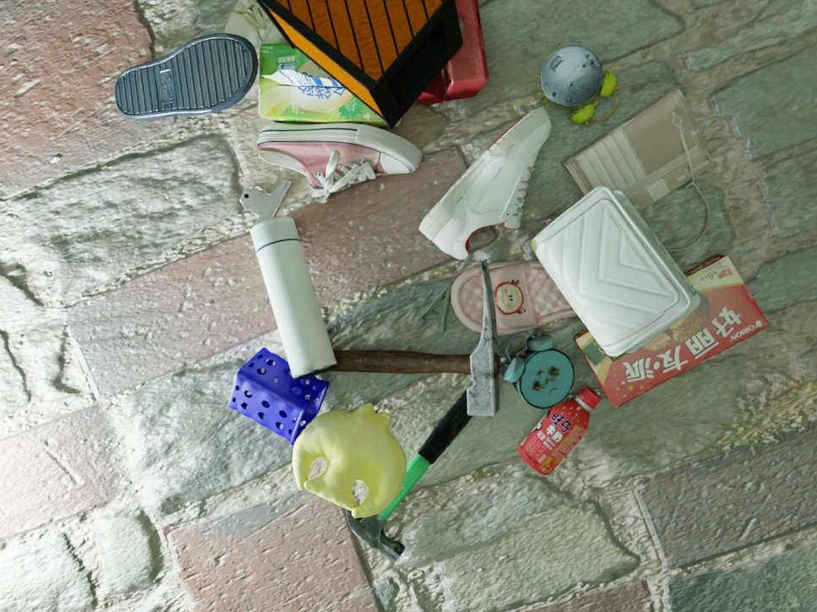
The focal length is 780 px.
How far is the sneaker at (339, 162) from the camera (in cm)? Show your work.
Edge pixels: (258, 156), (422, 159)
Physical size across the view ≈ 23.0 cm
Apparent size = √((422 − 258)² + (159 − 156)²) = 164 px
Distance = focal length × physical size ÷ apparent size = 780 × 23.0 ÷ 164 = 109.4 cm
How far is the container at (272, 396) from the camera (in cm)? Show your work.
Edge pixels: (238, 370), (316, 416)
Physical size across the view ≈ 13.3 cm
Apparent size = √((316 − 238)² + (416 − 370)²) = 91 px
Distance = focal length × physical size ÷ apparent size = 780 × 13.3 ÷ 91 = 114.0 cm
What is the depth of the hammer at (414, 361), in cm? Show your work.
Edge pixels: (330, 368), (498, 368)
Physical size across the view ≈ 24.2 cm
Apparent size = 498 − 330 = 168 px
Distance = focal length × physical size ÷ apparent size = 780 × 24.2 ÷ 168 = 112.4 cm
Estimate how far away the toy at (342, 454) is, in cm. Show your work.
Edge pixels: (291, 460), (407, 460)
Physical size across the view ≈ 16.7 cm
Apparent size = 407 − 291 = 116 px
Distance = focal length × physical size ÷ apparent size = 780 × 16.7 ÷ 116 = 112.3 cm
